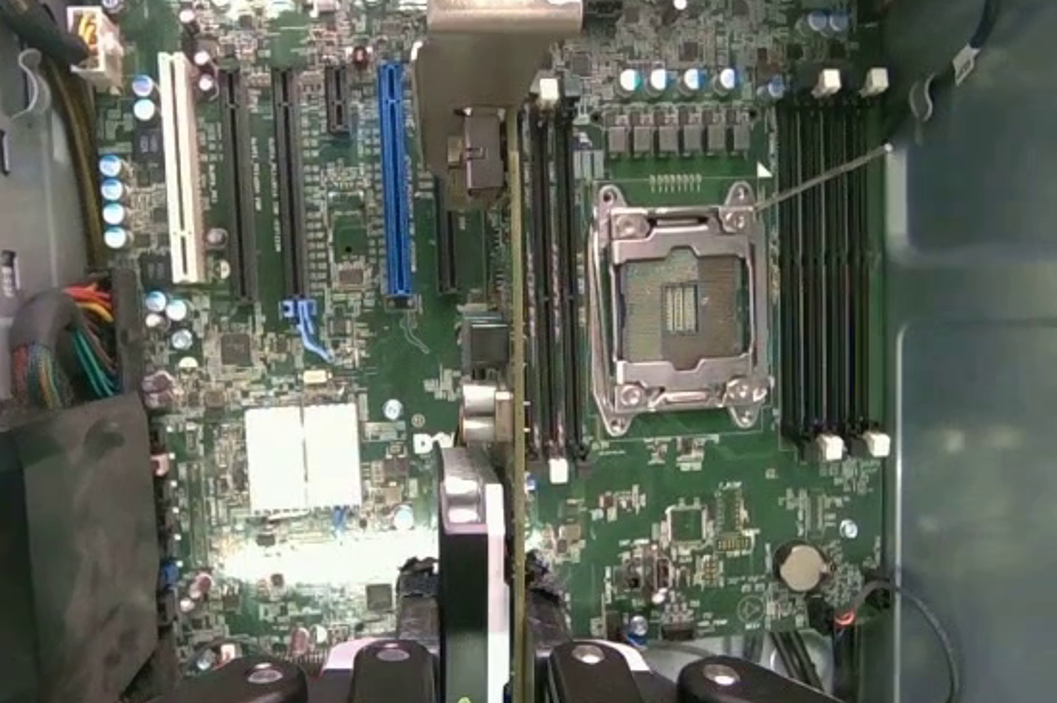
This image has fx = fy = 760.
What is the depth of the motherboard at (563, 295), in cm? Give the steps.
Actual size ≈ 30.3 cm
Edge pixels: (144, 320), (879, 277)
Size in the image = √((879 − 144)² + (320 − 277)²) = 736 px
Distance from the camera = focal length × actual size / size in the image = 760 × 30.3 / 736 = 31.3 cm
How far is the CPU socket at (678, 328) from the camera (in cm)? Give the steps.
Actual size ≈ 8.4 cm
Edge pixels: (674, 207), (682, 410)
Size in the image = √((682 − 674)² + (410 − 207)²) = 203 px
Distance from the camera = focal length × actual size / size in the image = 760 × 8.4 / 203 = 31.4 cm
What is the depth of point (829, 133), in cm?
31.1
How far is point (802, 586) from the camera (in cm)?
32.3
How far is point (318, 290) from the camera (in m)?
0.304
